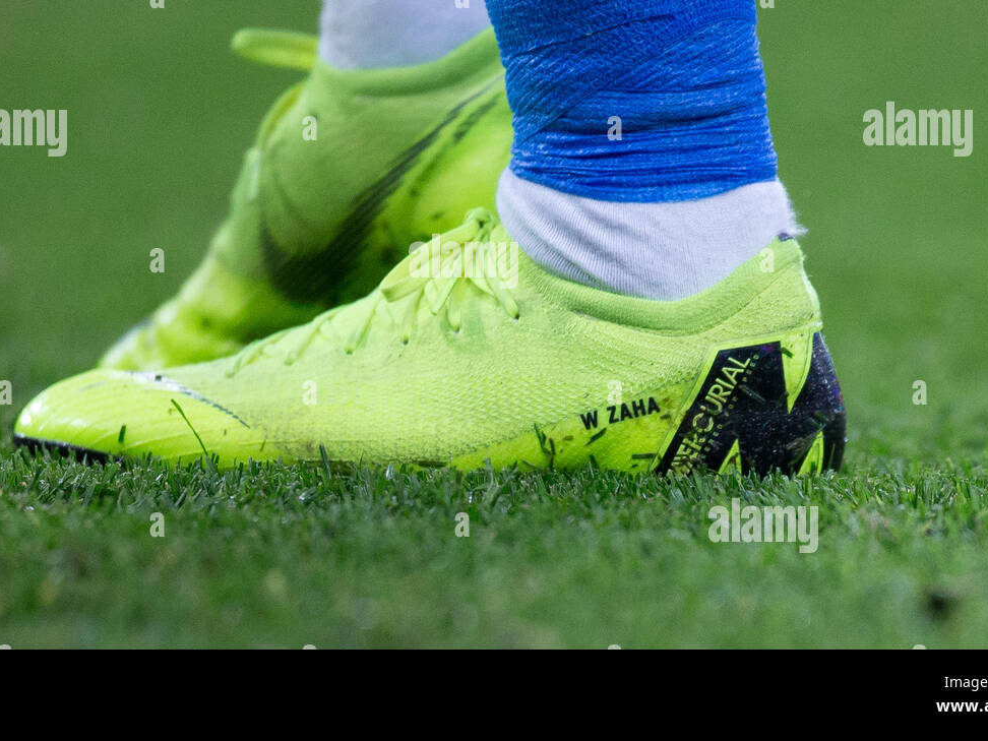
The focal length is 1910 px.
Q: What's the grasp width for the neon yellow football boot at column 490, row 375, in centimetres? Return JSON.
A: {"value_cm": 8.2}
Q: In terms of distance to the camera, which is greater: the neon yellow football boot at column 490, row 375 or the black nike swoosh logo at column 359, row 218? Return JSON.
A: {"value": "black nike swoosh logo"}
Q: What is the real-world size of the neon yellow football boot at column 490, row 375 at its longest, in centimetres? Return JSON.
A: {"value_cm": 26.4}
